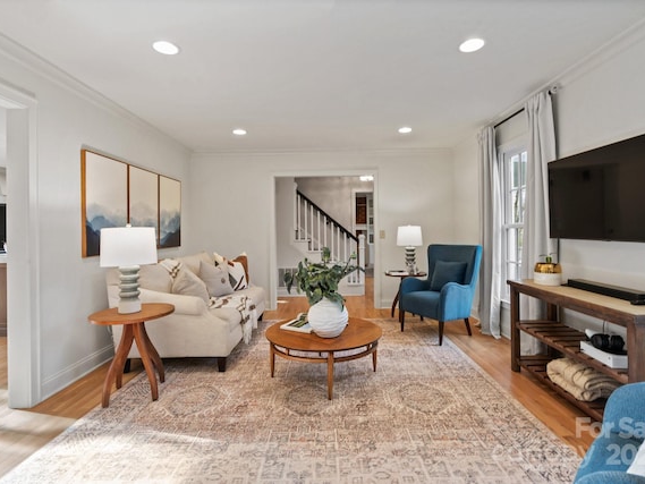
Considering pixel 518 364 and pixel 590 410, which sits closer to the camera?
pixel 590 410

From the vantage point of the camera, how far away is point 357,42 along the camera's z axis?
2.16 m

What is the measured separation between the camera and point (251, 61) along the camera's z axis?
2423 millimetres

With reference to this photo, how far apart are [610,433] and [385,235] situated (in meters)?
4.11

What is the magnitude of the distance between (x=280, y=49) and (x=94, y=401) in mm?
2796

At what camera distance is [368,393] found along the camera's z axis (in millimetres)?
2436

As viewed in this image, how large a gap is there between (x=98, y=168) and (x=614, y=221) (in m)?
4.07

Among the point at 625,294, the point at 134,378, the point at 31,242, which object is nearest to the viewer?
the point at 625,294

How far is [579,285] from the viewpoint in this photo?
7.76 feet

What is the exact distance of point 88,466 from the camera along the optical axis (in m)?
1.74

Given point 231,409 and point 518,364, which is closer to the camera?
point 231,409

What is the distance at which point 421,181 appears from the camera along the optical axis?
5.02 meters

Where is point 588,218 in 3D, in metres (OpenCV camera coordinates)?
(1.92, -0.17, 2.35)

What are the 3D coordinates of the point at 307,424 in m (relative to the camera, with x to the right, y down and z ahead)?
(-0.09, 1.14, 2.07)

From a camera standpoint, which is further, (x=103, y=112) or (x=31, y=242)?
(x=103, y=112)

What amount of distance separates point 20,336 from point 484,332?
4.30 meters

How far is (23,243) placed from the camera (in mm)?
2353

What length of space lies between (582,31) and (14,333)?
427cm

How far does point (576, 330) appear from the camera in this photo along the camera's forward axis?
8.41 feet

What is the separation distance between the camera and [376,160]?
5.02 m

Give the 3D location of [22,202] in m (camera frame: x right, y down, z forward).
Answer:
(-2.08, -0.28, 2.35)

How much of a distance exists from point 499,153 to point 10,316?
15.4 feet

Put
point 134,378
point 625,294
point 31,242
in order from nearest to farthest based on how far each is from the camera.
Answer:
point 625,294 < point 31,242 < point 134,378
